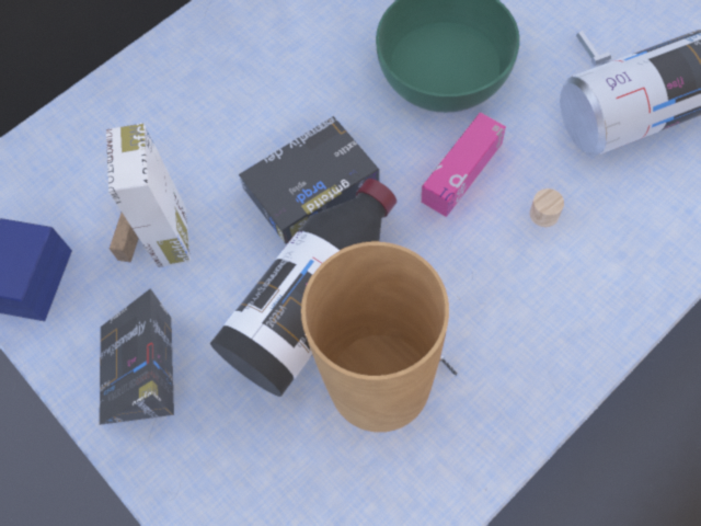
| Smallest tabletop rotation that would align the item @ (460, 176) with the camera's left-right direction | 54 deg |
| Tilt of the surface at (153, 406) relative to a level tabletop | 90 deg |
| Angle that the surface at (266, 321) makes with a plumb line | 88 deg |
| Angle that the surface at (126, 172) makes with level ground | 0 deg |
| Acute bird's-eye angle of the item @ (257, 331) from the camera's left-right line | 55 deg |
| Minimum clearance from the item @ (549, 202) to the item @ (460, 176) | 5 centimetres |
